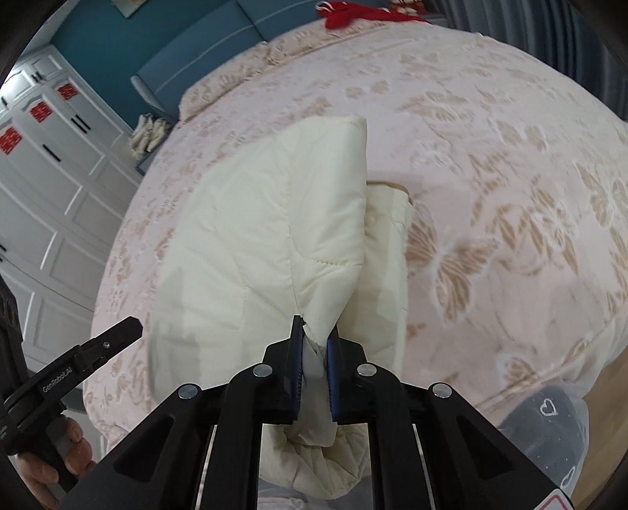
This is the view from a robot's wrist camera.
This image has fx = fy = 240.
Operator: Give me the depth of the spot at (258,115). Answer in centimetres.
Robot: 62.8 cm
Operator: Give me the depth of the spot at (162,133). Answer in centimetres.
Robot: 140.2 cm
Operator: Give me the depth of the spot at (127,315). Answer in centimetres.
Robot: 43.8 cm
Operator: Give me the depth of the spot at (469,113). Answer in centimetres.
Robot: 29.8 cm
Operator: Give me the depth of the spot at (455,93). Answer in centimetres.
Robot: 33.7 cm
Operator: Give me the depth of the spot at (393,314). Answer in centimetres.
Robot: 13.2 cm
